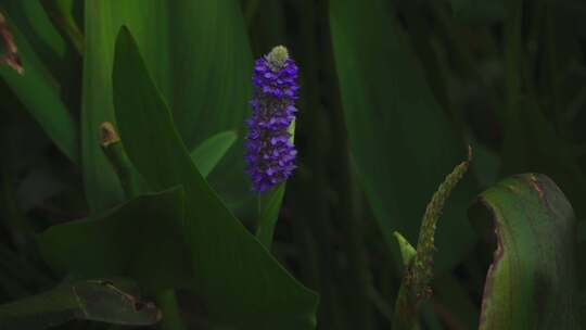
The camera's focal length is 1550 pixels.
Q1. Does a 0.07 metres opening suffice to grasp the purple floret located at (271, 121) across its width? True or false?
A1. True.

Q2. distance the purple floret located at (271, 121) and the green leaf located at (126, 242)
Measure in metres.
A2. 0.171 metres.

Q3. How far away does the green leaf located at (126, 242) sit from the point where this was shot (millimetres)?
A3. 1145 millimetres.

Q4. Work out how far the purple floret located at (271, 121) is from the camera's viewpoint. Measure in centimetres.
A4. 104.7 centimetres.

